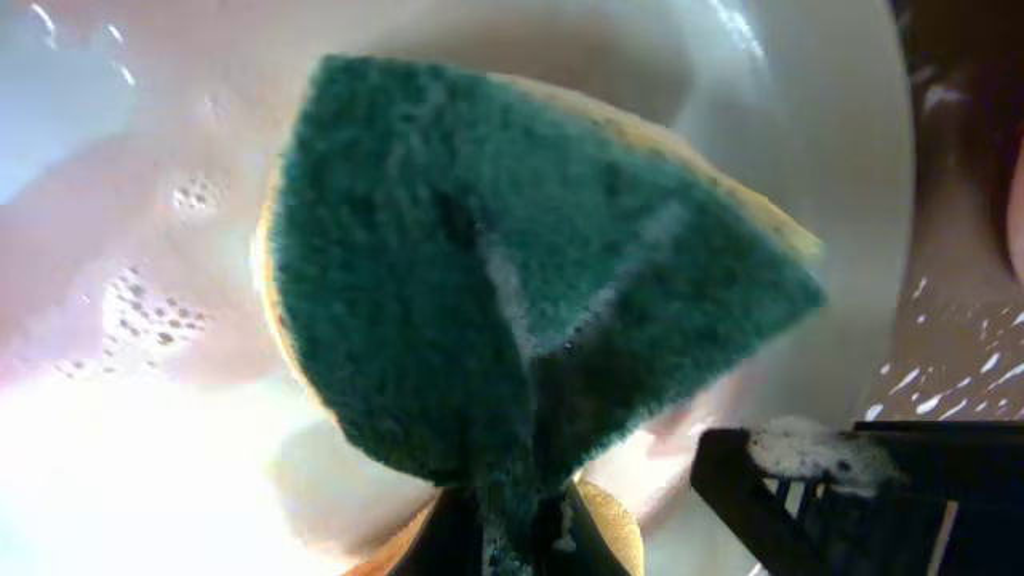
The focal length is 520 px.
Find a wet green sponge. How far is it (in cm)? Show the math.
Pixel: (528, 282)
Opposite edges: (391, 466), (605, 130)
Apparent span = √((605 − 391)² + (466 − 130)²) = 398 px
Physical span ≈ 5.8 cm
Depth = focal length × physical span / apparent span = 520 × 5.8 / 398 = 7.6 cm
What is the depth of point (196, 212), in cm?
7.8
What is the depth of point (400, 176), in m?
0.071
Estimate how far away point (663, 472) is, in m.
0.136
